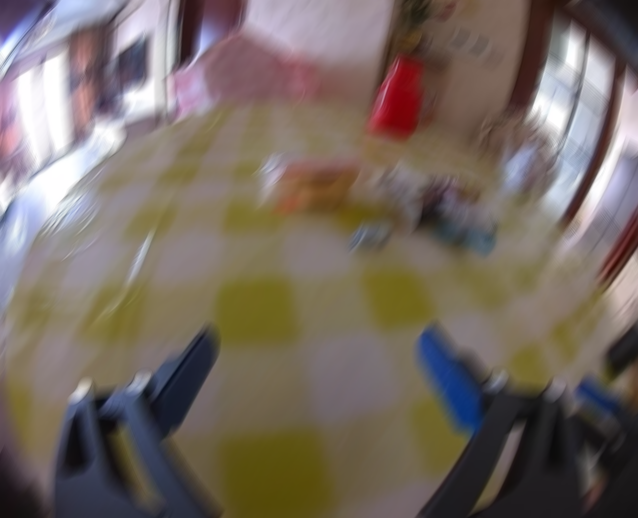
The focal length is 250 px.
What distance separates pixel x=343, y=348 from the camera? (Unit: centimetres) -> 15.3 cm
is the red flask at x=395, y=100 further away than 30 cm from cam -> Yes
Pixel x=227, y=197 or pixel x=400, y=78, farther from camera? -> Pixel x=400, y=78
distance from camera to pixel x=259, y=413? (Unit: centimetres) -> 11.5 cm
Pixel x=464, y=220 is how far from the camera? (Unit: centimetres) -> 23.9 cm
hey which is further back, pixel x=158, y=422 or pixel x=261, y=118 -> Pixel x=261, y=118
